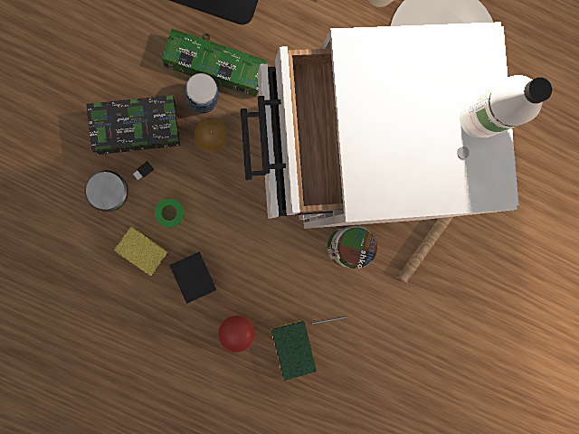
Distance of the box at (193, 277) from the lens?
1.33 m
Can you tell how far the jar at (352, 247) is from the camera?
1.29 m
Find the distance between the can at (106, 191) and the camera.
1.32 m
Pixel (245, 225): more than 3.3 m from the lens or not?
No
